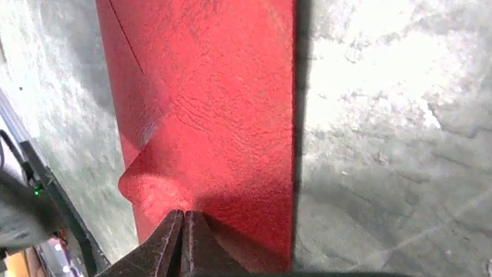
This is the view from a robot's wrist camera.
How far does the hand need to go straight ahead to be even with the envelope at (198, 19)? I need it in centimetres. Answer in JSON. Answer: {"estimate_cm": 1.6}
